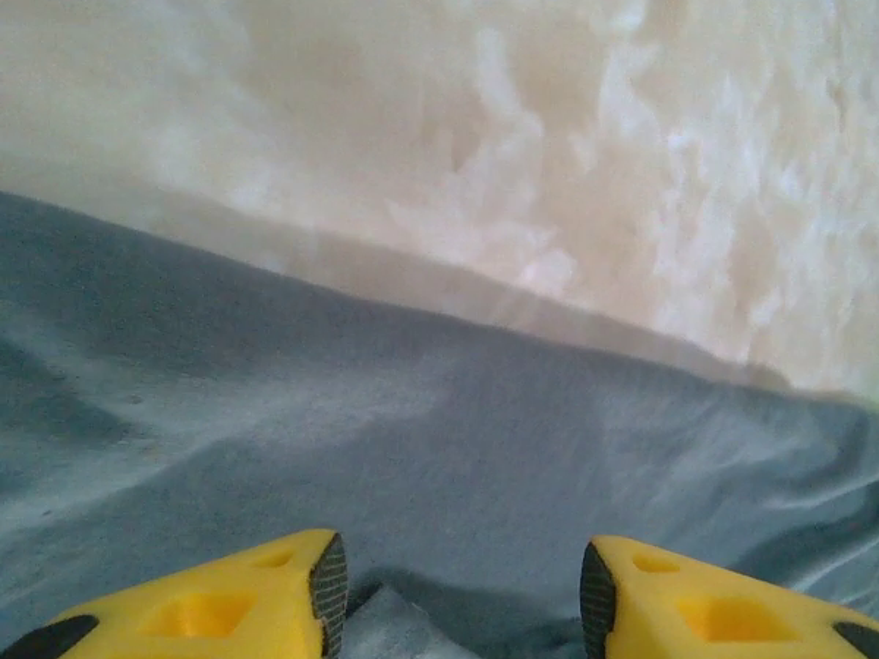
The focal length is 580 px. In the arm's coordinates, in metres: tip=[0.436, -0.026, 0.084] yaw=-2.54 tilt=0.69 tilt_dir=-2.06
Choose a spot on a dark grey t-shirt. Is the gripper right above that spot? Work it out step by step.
Dark grey t-shirt: pixel (440, 435)
Going straight down, the gripper lands at: (318, 459)
Gap right in the image ≈ 0.033 m
Gap up in the image ≈ 0.002 m
Image right, in the arm's axes = (cos(yaw), sin(yaw)) = (cos(-2.54), sin(-2.54)) = (-0.824, -0.566)
Image up, in the arm's axes = (-sin(yaw), cos(yaw)) = (0.566, -0.824)
Move = gap right × image right + gap up × image up = 0.033 × (-0.824, -0.566) + 0.002 × (0.566, -0.824) = (-0.026, -0.020) m
Goal = tip + move = (0.436, -0.026) + (-0.026, -0.020) = (0.410, -0.046) m
Distance to move = √((-0.026)² + (-0.020)²) = 0.033 m
Lined up (within 0.02 m)? 0.033 ≥ 0.02, so no
